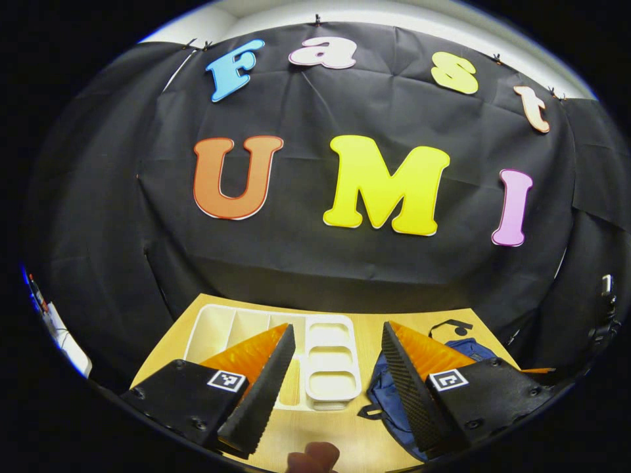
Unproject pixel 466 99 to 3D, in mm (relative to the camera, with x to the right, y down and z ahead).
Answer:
(441, -494, 373)

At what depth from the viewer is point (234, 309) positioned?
0.40 metres

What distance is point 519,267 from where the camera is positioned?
1.502 feet

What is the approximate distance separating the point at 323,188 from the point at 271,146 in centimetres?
18.8

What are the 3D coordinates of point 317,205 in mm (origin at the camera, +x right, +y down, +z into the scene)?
(3, -92, 537)

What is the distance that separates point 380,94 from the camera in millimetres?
414

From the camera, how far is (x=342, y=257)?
1.919ft

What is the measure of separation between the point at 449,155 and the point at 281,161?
18.18 inches

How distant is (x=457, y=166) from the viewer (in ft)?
1.50

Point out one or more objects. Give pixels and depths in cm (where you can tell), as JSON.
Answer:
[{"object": "wooden bench", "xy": [344, 437]}, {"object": "white bookshelf", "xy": [330, 358], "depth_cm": 32.9}, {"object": "blue schoolbag", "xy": [394, 394]}]

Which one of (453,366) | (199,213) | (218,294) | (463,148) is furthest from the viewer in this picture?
(218,294)

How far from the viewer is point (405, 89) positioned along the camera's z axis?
15.63 inches

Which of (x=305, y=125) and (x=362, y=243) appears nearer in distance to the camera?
(x=305, y=125)

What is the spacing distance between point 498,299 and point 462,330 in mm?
204

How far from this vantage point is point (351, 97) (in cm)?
42.5

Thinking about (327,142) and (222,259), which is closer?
(327,142)

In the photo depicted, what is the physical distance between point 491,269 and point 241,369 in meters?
0.79

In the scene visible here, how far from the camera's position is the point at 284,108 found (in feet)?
1.47
